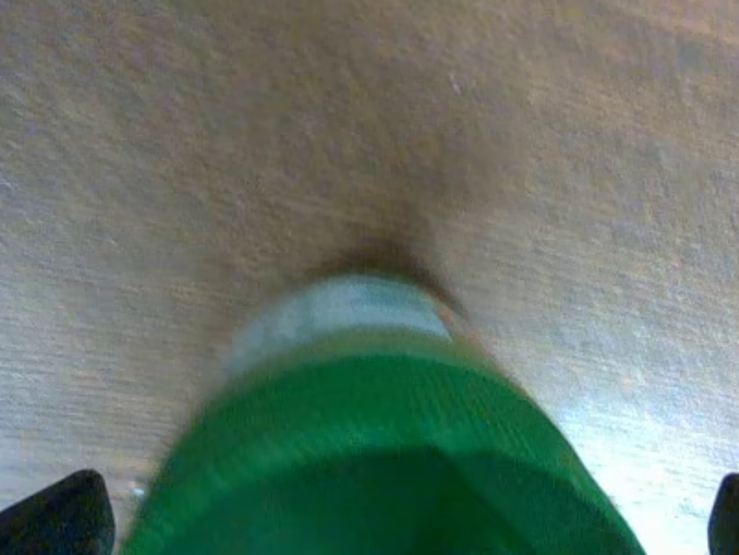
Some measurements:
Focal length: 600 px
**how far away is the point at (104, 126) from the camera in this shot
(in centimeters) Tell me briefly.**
From the viewpoint of this photo, the point at (104, 126) is 13.4cm away.

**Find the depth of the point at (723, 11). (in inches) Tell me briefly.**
The point at (723, 11) appears at a camera distance of 5.4in.

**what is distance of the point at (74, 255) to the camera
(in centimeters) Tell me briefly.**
The camera is separated from the point at (74, 255) by 13.9cm.

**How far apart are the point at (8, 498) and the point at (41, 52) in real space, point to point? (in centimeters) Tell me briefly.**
From the point at (8, 498) to the point at (41, 52) it is 10.4cm.

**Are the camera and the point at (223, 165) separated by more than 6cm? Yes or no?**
Yes

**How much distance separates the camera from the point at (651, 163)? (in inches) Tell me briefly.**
The range from the camera to the point at (651, 163) is 5.6in.

